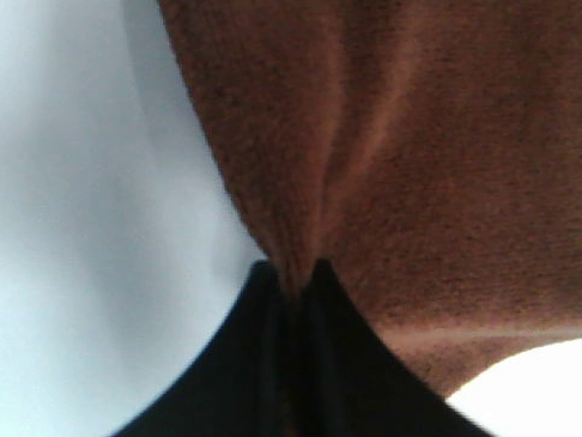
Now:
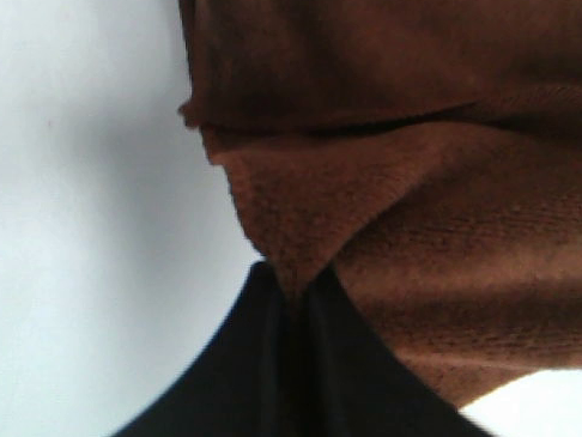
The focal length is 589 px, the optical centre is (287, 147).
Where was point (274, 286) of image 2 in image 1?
on the gripper
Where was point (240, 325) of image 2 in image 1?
on the gripper
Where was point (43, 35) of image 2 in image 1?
out of view
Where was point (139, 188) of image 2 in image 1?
[49, 248]
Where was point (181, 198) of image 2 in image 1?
[110, 253]
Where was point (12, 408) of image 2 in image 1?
out of view
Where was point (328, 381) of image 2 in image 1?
on the gripper
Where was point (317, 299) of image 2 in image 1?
on the gripper
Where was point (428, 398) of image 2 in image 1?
on the gripper
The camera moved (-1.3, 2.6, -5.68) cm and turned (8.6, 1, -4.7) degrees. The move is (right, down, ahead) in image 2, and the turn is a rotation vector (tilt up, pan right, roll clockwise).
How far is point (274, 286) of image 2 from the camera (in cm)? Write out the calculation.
Match in image 1: it moves with the camera, so can't triangulate
Depth ≈ 10.3 cm
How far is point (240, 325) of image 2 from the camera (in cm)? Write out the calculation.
Match in image 1: it moves with the camera, so can't triangulate
Depth ≈ 9.1 cm
